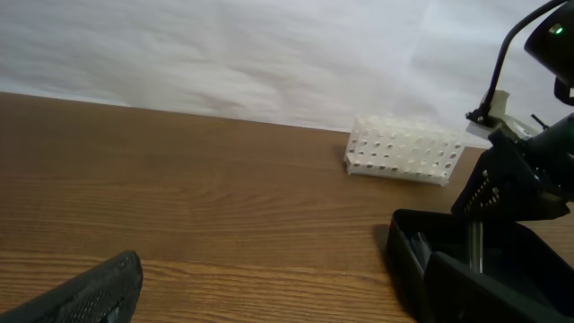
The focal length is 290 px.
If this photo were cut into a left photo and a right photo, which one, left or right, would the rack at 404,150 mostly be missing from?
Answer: left
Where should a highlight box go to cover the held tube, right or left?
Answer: right
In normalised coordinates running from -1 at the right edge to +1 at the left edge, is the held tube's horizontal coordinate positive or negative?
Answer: negative
